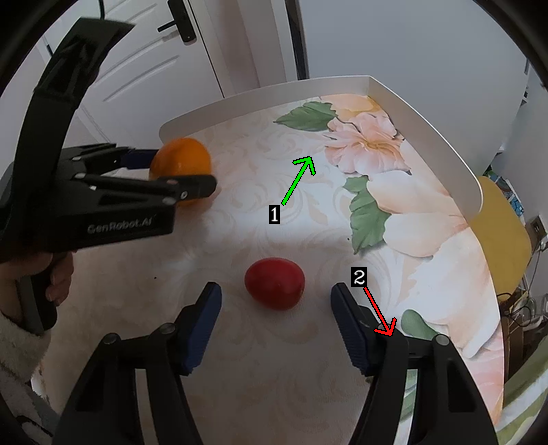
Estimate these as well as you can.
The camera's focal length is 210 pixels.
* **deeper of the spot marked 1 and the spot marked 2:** The spot marked 1
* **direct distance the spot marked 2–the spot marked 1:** 155 mm
